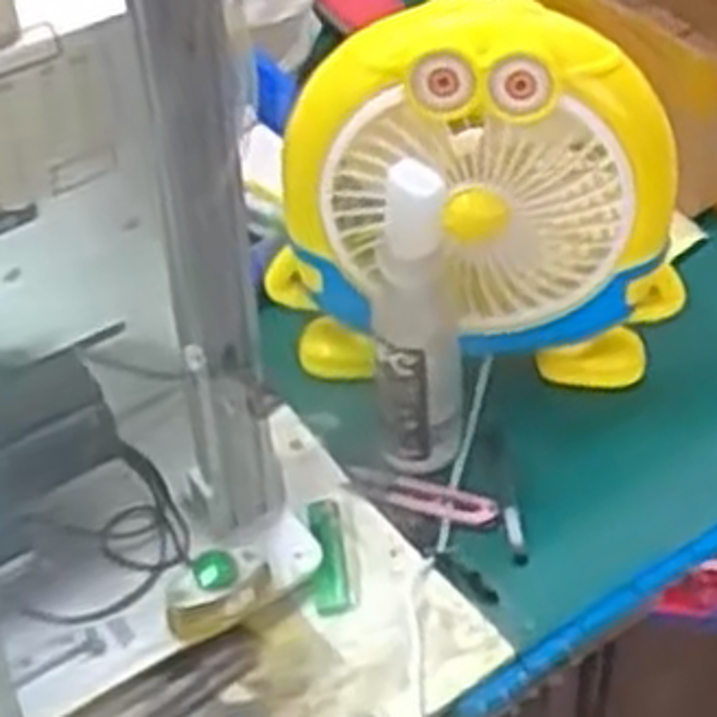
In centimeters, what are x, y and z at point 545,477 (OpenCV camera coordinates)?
(11.8, 7.5, 96.2)

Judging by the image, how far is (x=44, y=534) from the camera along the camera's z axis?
89.8 centimetres

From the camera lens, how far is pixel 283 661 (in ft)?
2.90

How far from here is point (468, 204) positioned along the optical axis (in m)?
0.90

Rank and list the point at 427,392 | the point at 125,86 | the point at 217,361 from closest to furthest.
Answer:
the point at 125,86
the point at 217,361
the point at 427,392

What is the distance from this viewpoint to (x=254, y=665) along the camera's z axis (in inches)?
34.65

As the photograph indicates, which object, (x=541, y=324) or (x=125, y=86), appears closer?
(x=125, y=86)

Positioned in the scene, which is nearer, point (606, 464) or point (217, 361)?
point (217, 361)

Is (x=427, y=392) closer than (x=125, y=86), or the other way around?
(x=125, y=86)

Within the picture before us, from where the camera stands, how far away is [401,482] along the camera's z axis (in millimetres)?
957

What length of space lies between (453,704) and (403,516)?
130 millimetres

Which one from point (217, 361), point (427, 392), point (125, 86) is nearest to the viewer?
point (125, 86)

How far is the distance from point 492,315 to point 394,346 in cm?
10.2

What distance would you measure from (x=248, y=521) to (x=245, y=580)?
0.170 ft

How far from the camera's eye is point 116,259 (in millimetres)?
863

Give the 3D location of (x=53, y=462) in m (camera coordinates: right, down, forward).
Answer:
(-0.171, 0.057, 0.880)

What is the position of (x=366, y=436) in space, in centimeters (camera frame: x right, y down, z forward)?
(0.5, 4.7, 95.3)

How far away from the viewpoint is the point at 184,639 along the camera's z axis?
2.838 feet

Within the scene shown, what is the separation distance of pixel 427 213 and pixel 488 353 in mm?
189

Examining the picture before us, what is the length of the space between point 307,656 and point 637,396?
0.933ft

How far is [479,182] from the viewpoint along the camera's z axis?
3.017ft

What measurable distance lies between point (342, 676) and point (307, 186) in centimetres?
28.8

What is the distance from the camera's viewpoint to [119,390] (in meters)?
0.96
